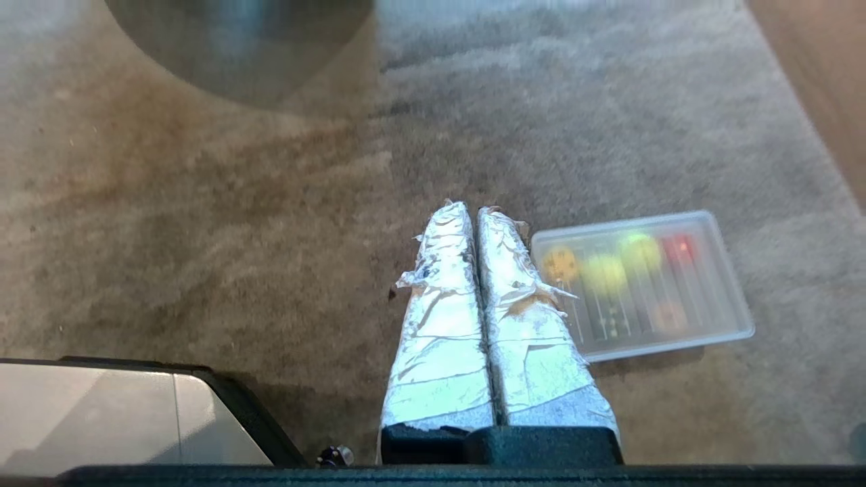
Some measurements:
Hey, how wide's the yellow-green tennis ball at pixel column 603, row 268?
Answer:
roughly 6.2 cm
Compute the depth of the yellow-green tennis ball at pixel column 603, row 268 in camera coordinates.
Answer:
roughly 62.6 cm
